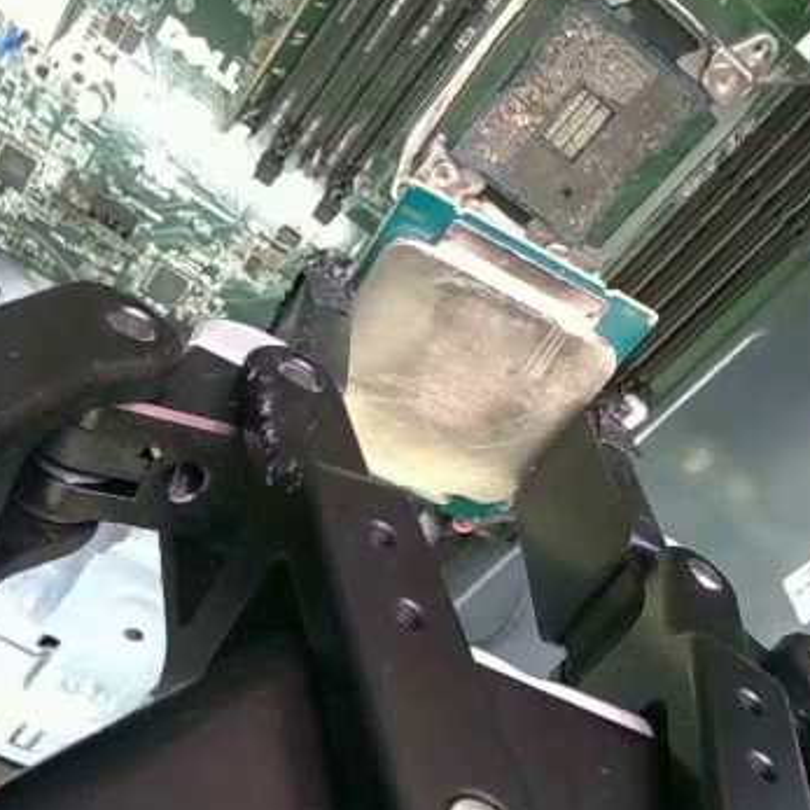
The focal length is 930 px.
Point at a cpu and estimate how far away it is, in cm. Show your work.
Position in the image: (479, 367)
Edges: (354, 303), (567, 419)
Apparent span = sqrt((567 - 354)^2 + (419 - 303)^2) = 243 px
Real span ≈ 4.0 cm
Depth = focal length * real span / apparent span = 930 * 4.0 / 243 = 15.3 cm
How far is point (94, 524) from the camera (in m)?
0.103
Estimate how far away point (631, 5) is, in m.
0.254
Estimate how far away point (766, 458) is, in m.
0.273
